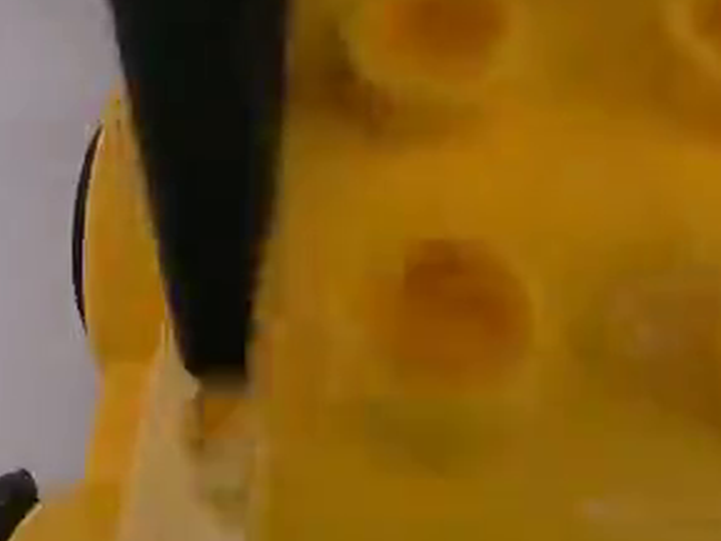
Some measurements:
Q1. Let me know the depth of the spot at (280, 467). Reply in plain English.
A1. Somewhere near 4.5 cm.

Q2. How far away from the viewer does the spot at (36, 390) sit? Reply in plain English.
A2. It's about 11.7 cm away.

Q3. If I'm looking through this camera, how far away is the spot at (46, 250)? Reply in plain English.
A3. 12.6 cm from the camera.

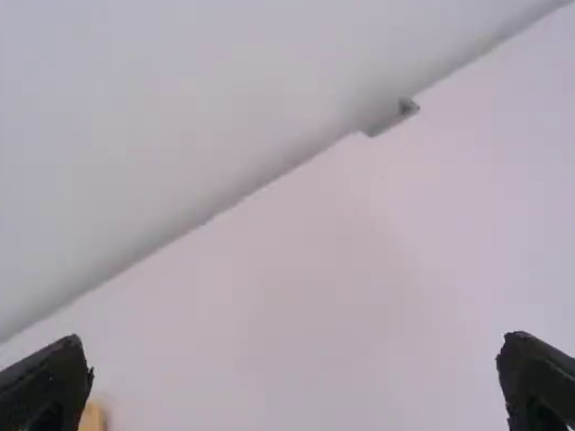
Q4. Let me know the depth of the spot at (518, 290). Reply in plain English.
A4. Somewhere near 27.7 cm.

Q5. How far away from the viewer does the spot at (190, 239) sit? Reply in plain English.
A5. It's about 48.2 cm away.

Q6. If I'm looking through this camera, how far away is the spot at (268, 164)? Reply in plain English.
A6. 51.0 cm from the camera.

